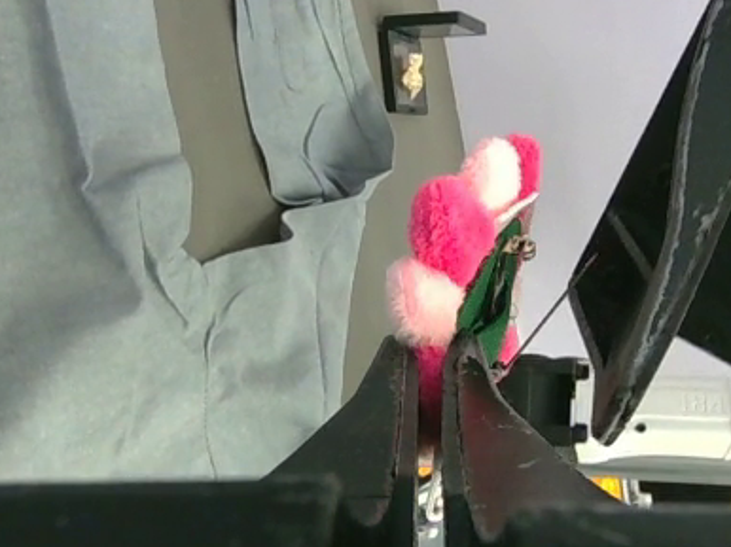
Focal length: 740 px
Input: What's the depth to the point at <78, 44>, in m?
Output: 0.34 m
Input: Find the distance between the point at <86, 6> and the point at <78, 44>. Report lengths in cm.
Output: 2 cm
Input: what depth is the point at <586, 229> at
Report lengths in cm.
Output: 80 cm
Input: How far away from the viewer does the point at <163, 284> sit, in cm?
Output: 38 cm
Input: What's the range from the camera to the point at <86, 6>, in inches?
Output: 14 in
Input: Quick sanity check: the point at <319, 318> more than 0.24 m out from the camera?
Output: Yes
